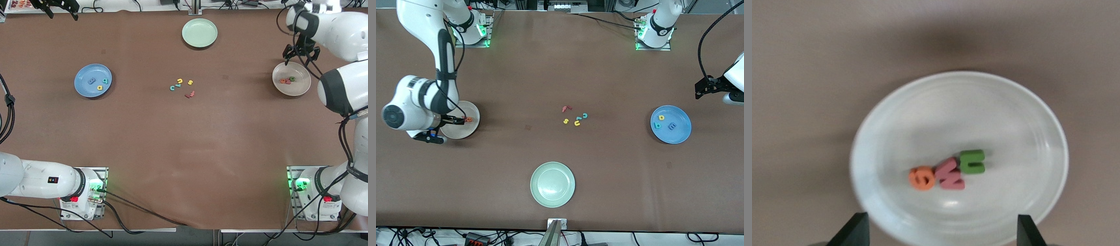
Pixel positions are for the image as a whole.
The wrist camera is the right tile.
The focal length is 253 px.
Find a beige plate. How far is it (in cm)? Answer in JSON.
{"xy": [1024, 120], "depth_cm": 23.0}
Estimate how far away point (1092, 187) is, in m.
0.28
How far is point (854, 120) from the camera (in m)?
0.23
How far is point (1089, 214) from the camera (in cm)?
29.4
